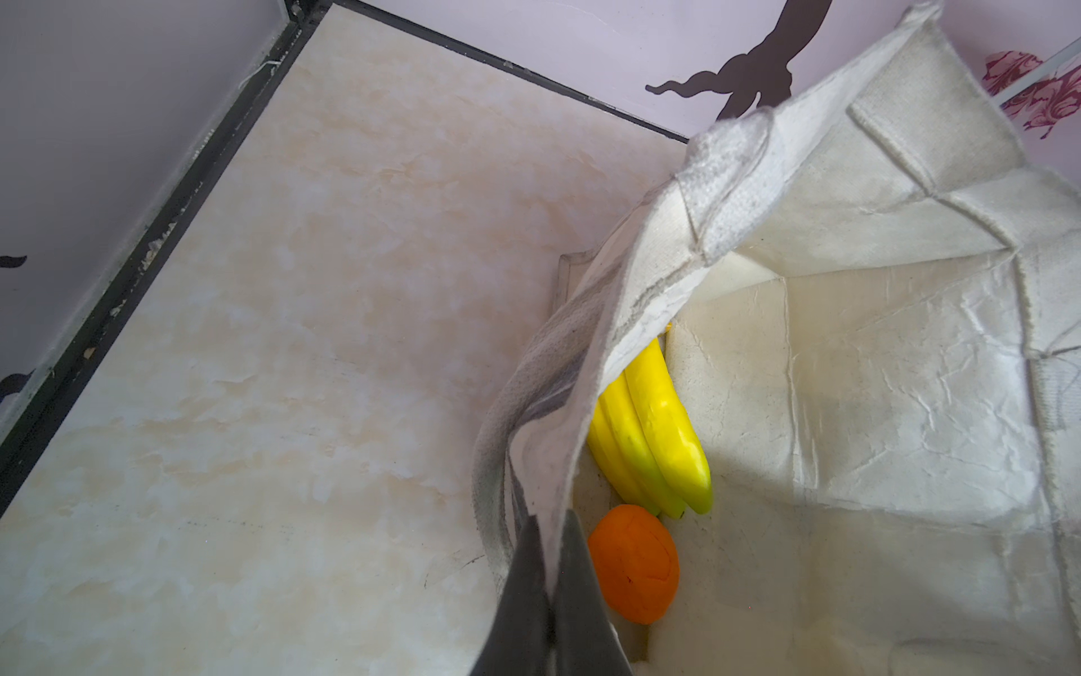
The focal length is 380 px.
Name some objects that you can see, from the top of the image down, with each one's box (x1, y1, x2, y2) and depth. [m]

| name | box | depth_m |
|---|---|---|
| yellow banana bunch | [587, 340, 712, 518] | 0.295 |
| orange fruit | [588, 504, 680, 625] | 0.271 |

